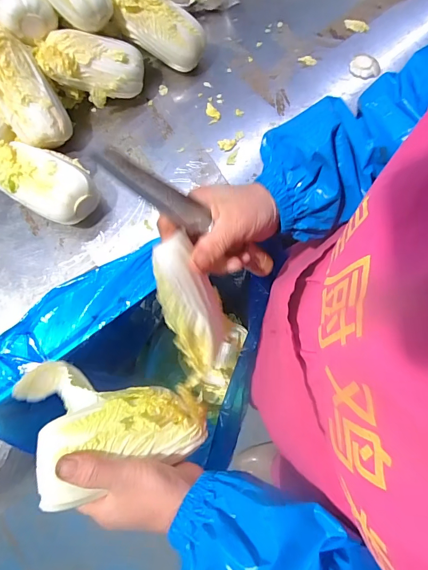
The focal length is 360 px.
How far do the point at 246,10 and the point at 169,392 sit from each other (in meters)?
0.62

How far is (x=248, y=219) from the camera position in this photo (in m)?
0.30

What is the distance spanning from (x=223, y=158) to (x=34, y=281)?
0.31 metres

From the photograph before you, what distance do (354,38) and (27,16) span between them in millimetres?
494

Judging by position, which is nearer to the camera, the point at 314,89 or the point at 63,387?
the point at 63,387

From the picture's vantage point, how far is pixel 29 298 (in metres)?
0.49

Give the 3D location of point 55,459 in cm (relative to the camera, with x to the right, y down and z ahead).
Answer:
(-12.5, 13.7, 30.8)

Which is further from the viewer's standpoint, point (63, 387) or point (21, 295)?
point (21, 295)

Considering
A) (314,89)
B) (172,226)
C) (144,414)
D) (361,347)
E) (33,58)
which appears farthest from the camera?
(314,89)

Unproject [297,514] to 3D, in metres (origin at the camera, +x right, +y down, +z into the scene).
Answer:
(0.060, 0.162, 0.271)

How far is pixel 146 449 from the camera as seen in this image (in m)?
0.34

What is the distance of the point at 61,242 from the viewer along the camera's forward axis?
1.634 ft

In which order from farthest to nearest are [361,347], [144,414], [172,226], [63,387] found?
[63,387], [144,414], [172,226], [361,347]

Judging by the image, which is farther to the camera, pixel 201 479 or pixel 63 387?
pixel 63 387

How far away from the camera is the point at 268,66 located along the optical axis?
1.831 ft

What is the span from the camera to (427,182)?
17.5 centimetres

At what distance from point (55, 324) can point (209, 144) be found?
0.33 m

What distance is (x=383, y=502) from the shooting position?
0.17m

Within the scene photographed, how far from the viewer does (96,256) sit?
49.5 centimetres

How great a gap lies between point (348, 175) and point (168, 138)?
1.043 feet

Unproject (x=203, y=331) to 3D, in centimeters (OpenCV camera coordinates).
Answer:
(-0.8, 3.8, 31.7)

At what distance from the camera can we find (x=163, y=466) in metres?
0.33

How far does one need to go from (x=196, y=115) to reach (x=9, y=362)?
1.415ft
